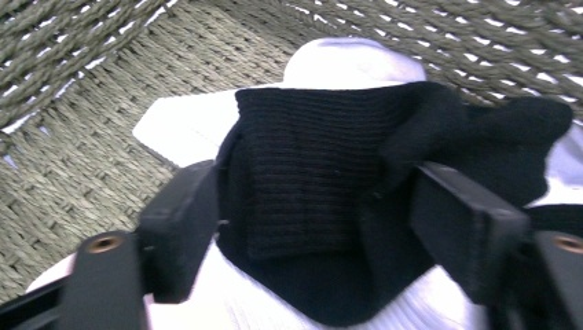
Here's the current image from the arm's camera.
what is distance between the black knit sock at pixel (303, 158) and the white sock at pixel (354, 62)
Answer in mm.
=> 82 mm.
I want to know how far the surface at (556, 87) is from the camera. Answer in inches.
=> 5.1 in.
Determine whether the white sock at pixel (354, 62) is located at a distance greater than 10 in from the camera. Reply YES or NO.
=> NO.
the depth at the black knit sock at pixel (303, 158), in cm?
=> 11.0 cm.
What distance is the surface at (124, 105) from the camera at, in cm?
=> 17.3 cm.
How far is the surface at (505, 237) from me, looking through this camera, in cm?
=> 6.4 cm.
